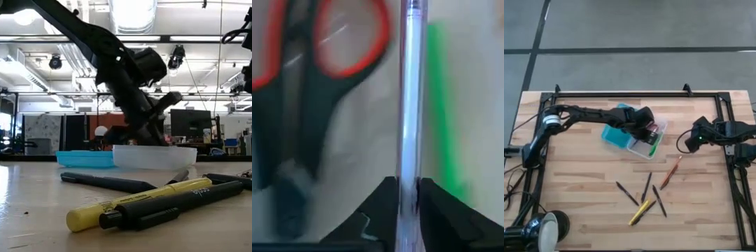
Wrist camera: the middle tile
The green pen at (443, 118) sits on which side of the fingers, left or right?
Right.
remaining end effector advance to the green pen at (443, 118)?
4.6 cm.
